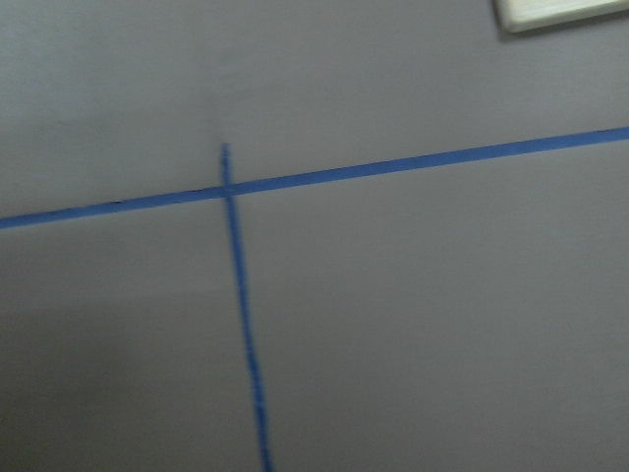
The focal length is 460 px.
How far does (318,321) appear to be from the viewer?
14.73 inches

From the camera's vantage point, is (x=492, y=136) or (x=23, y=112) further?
(x=23, y=112)

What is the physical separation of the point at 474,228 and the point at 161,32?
31.0 centimetres

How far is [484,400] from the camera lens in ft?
1.17

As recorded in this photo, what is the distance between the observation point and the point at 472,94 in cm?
36.2

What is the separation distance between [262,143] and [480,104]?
17.7 centimetres

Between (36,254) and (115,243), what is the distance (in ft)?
0.25

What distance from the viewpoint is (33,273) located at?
40.4cm

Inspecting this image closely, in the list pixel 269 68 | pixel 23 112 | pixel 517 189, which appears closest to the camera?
pixel 517 189

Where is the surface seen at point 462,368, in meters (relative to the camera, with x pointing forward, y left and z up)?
(0.360, -0.116, -0.102)

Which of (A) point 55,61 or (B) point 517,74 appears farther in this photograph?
(A) point 55,61

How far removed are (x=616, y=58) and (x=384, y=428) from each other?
1.116 ft

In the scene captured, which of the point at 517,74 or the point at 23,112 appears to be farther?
the point at 23,112

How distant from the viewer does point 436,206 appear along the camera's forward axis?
14.33 inches

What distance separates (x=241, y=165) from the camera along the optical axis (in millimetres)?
383

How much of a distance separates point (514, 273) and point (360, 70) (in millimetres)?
204

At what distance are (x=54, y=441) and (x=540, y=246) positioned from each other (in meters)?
0.44

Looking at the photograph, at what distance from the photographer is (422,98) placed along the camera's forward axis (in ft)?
1.20

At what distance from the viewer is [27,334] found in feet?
1.33

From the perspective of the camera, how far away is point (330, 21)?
0.38 meters

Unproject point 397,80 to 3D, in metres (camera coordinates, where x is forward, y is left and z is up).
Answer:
(0.369, -0.066, 0.128)

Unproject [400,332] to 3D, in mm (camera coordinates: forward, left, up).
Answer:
(366, -68, -75)

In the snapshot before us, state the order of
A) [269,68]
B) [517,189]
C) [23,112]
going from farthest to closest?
[23,112]
[269,68]
[517,189]
